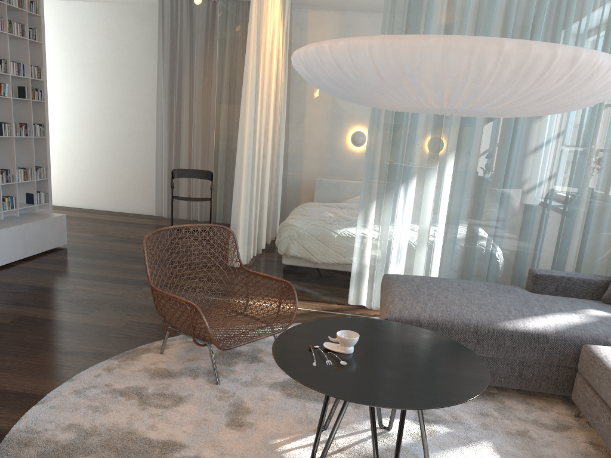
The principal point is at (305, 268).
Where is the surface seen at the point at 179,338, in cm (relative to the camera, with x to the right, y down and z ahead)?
(-78, 43, 327)

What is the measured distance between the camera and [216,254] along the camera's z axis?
3306 mm

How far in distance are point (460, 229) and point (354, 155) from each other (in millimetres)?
914

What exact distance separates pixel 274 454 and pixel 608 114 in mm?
2999

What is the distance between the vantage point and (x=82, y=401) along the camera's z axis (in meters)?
2.46

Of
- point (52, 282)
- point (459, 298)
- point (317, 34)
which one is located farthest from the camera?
point (52, 282)

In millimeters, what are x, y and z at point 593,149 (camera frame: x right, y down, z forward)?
(1897, -781, 3470)

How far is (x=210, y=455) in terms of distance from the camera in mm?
2132

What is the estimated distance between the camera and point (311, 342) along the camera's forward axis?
7.11ft

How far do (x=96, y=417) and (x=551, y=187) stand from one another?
122 inches

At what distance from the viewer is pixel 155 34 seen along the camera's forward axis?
22.7 feet

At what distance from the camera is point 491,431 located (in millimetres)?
2481

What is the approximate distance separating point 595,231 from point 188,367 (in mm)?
2817

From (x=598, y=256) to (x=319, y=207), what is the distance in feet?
6.41

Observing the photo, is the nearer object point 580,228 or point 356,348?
point 356,348

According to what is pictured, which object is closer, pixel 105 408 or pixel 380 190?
pixel 105 408

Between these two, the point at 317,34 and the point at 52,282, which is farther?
the point at 52,282

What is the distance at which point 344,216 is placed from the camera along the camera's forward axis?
3.81m

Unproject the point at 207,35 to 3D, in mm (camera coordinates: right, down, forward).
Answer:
(-1200, -2870, 6492)

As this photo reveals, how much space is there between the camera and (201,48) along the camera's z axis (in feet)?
21.5

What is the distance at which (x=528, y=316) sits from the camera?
2832mm

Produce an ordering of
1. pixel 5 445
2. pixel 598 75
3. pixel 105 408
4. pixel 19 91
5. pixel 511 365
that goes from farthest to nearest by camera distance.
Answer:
pixel 19 91 → pixel 511 365 → pixel 105 408 → pixel 5 445 → pixel 598 75

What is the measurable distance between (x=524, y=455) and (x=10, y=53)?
512 centimetres
